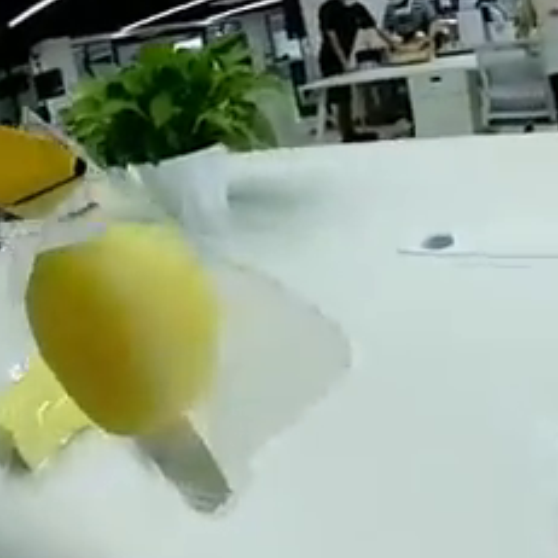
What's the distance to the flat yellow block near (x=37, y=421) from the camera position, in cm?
The camera is 34.7 cm from the flat yellow block near (x=37, y=421).
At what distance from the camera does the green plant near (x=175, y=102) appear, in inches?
About 30.6 in.
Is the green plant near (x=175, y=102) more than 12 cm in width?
Yep.
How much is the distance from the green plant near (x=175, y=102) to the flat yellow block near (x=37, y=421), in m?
Around 0.547 m.
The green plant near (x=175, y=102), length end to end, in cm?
Estimated 39.0 cm.
